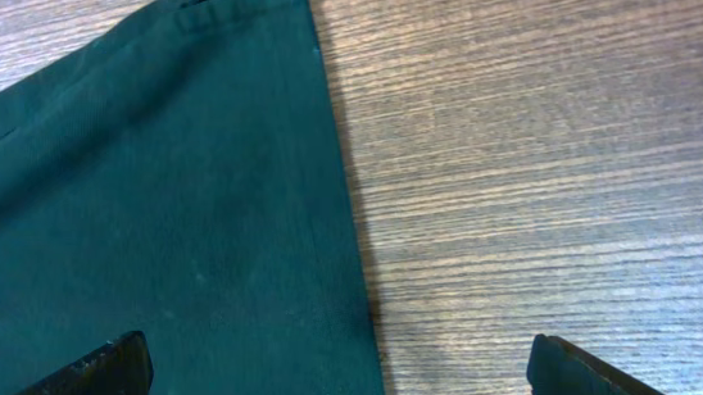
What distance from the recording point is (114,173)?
6.41 inches

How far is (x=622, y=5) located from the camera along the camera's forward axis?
0.442 feet

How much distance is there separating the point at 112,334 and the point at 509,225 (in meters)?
0.15

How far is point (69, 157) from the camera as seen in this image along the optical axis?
0.17m

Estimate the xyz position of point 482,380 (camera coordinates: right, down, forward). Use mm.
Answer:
(43, 60, 136)

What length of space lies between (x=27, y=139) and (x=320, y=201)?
0.13m

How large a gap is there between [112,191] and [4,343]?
81mm

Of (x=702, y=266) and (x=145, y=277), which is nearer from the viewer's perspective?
(x=702, y=266)

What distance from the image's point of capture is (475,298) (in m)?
0.14

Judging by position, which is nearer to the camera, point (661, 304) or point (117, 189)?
point (661, 304)

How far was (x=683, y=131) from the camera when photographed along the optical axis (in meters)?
0.13

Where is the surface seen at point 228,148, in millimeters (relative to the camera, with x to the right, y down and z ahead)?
(-46, -18, 155)

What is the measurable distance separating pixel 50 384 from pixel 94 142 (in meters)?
0.12

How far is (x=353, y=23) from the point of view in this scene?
0.15m

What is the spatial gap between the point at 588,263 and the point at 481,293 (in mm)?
34

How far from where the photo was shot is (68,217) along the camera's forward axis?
166 mm

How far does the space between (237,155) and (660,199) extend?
0.464 ft

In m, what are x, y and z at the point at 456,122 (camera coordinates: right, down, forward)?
(0.036, -0.026, 0.143)

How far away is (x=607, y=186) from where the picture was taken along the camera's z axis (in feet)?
0.43

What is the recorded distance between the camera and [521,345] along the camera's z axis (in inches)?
5.29

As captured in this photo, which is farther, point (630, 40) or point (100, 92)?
point (100, 92)
